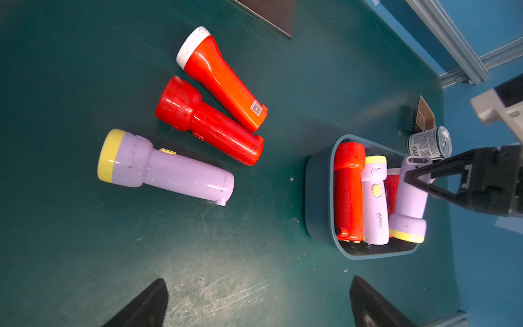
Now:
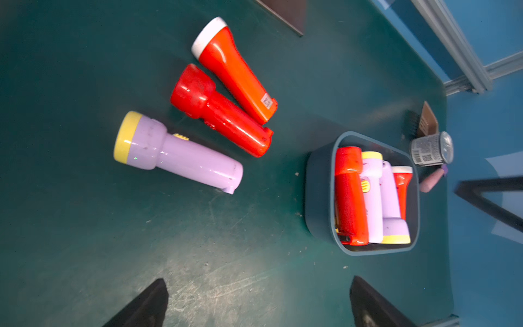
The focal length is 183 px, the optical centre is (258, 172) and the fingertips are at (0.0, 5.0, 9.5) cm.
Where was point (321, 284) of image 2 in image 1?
[322, 290]
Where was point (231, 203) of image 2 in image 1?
[225, 214]
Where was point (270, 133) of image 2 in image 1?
[261, 141]
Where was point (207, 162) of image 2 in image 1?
[196, 175]
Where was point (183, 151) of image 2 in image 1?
[171, 166]
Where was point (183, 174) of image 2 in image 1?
[172, 189]
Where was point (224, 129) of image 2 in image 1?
[213, 139]
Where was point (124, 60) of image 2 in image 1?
[107, 75]
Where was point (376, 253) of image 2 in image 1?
[378, 257]
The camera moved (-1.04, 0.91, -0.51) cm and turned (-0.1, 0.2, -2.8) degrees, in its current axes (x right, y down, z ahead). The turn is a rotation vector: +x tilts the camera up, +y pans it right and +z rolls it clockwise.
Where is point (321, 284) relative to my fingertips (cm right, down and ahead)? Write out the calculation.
Same point in image 1: (322, 290)
Lens distortion: small
With the camera's turn undone = (322, 290) rotated by (0.1, -0.2, 2.8) degrees = (315, 292)
Shift in y = 292 - 284 = 8 px, too small to triangulate
Depth ≈ 29.8 cm
Right of the camera ≈ 10.2 cm
Down from the camera ≈ 17.1 cm
Offset = (right, down, depth) - fingertips = (10.2, 17.1, 29.8) - (0.0, 5.0, 9.5) = (10.2, 12.1, 20.3) cm
Is that point where the fingertips would close? no
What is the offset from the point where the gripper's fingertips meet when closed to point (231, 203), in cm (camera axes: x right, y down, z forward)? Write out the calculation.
Same point in image 1: (225, 214)
Lens distortion: small
With the camera's turn undone = (225, 214) rotated by (0.1, -0.2, 2.8) degrees = (222, 212)
Shift in x = 222 - 231 = -9 px, too small to triangulate
Depth ≈ 23.4 cm
Right of the camera ≈ -3.5 cm
Down from the camera ≈ 3.7 cm
Offset = (right, down, depth) - fingertips = (-3.5, 3.7, 23.4) - (0.0, 5.0, 9.5) = (-3.5, -1.3, 13.9) cm
Is that point where the fingertips would close? no
